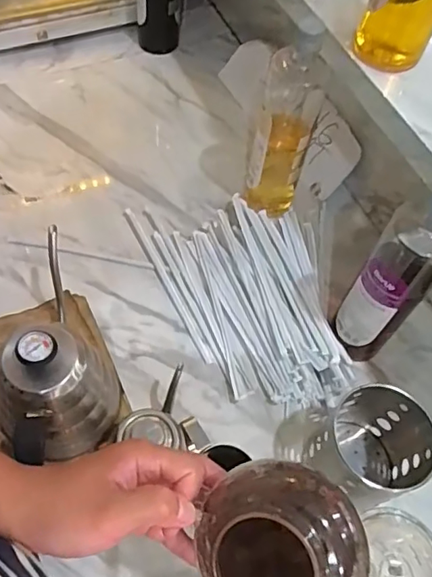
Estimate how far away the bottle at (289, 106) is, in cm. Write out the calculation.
Edge pixels: (314, 19), (256, 211)
Physical size ≈ 25.1 cm
Size in the image = √((314 − 256)² + (211 − 19)²) = 201 px
Focal length ≈ 540 px
Distance from the camera = focal length × physical size / size in the image = 540 × 25.1 / 201 = 67.4 cm
